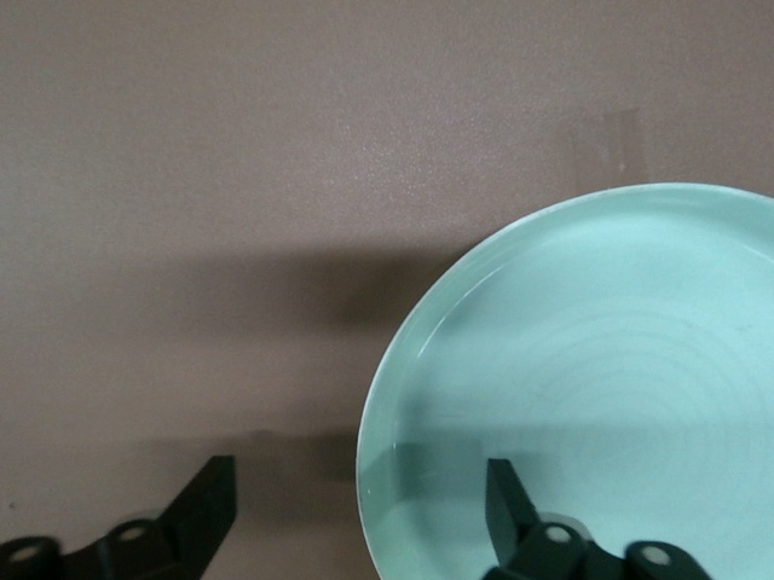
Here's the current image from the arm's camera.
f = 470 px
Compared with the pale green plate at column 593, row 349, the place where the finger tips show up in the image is lower.
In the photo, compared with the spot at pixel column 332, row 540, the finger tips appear higher.
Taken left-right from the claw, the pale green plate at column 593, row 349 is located 7.9 centimetres to the right.
